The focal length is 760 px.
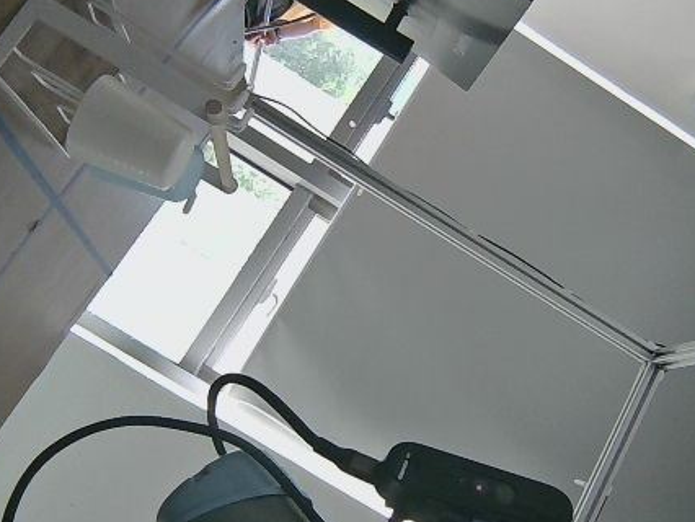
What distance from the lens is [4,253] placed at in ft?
2.808

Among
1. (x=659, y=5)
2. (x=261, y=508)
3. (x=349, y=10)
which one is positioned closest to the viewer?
(x=261, y=508)

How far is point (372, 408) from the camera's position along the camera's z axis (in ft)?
8.088

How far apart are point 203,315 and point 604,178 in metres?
1.536

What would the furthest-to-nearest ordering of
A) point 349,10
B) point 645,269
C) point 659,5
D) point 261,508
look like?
point 645,269
point 659,5
point 349,10
point 261,508

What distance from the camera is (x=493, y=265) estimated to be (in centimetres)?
136.9

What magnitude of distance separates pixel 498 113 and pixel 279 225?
0.895m

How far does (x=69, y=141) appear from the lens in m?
0.633

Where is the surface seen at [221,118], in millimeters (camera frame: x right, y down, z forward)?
(-101, -115, 624)

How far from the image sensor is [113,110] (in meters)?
0.623

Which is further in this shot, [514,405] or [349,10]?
[514,405]

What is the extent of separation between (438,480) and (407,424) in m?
2.183

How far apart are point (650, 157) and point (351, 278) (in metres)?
1.213

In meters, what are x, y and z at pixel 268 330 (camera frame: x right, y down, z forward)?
(-0.258, 0.227, 2.496)

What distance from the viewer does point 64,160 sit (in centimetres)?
86.6

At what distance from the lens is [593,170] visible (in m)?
2.745

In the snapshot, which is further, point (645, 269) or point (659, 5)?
point (645, 269)

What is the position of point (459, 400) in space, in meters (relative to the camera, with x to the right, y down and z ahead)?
(0.372, 0.466, 2.498)

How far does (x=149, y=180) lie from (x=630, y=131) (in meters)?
2.491

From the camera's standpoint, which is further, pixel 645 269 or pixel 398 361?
pixel 645 269

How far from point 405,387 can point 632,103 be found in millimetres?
1381

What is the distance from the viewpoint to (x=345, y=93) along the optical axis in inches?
117.86

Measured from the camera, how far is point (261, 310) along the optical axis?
2.732 metres
